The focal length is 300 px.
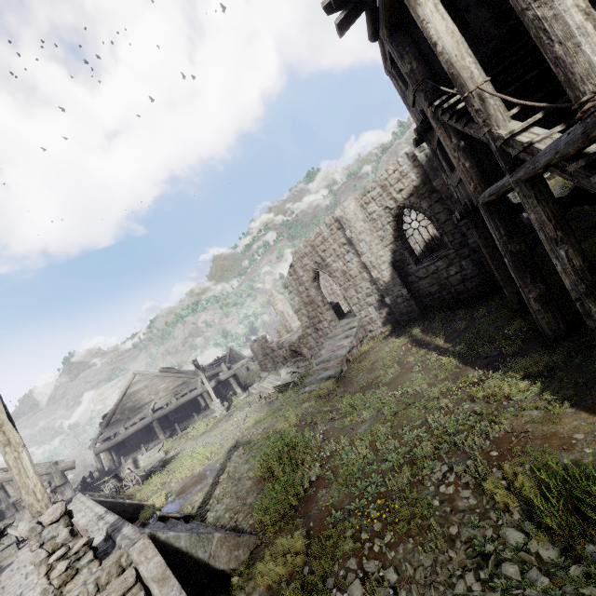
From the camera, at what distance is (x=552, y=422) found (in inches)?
189

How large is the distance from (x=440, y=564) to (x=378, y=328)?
14.5m

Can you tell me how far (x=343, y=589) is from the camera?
13.2 ft

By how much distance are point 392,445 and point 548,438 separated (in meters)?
2.81

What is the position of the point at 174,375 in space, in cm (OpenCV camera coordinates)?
(-1101, 694, 2659)

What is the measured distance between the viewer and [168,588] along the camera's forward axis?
432 cm

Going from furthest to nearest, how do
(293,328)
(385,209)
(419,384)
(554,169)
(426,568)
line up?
1. (293,328)
2. (385,209)
3. (419,384)
4. (554,169)
5. (426,568)

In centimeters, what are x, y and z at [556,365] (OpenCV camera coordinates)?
(533, 139, 614)

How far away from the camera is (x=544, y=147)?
14.0 ft

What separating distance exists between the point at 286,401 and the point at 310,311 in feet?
23.2

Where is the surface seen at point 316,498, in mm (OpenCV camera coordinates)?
(383, 4230, 6281)

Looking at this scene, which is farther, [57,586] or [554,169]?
[57,586]

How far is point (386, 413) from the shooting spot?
26.5 ft

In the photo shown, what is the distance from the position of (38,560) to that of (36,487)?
102 cm

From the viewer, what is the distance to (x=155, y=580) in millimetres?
4387

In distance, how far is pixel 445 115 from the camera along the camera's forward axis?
6.94 metres

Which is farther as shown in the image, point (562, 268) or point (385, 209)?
point (385, 209)

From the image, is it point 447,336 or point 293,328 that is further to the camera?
point 293,328

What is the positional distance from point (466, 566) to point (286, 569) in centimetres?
268

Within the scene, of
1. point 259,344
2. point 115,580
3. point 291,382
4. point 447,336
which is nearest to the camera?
point 115,580

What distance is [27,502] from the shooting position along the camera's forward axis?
4.84 metres

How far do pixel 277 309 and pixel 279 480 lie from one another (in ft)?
74.4

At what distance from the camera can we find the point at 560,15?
303cm
